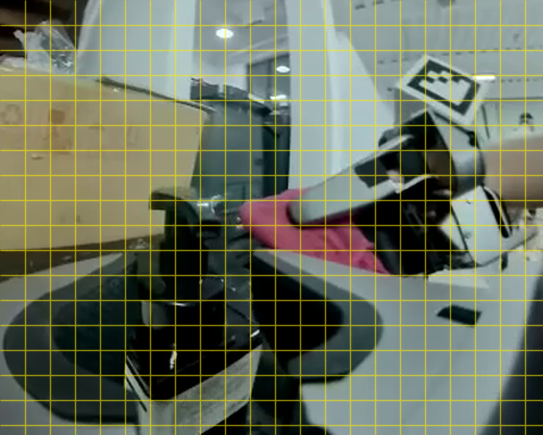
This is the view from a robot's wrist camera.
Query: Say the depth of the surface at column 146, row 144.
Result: Approximately 0.321 metres.
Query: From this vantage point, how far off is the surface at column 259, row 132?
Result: Approximately 1.151 metres.
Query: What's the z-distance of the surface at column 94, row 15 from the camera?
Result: Approximately 0.899 metres.
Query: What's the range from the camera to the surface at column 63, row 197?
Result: Approximately 0.241 metres.
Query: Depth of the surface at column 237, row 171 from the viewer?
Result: Approximately 1.022 metres.
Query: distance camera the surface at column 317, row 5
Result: Approximately 0.993 metres.
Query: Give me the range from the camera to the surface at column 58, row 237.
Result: Approximately 0.255 metres.
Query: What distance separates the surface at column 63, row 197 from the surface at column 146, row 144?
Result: Approximately 0.158 metres.
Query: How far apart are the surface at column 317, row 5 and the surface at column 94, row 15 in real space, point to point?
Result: Approximately 1.672 metres.
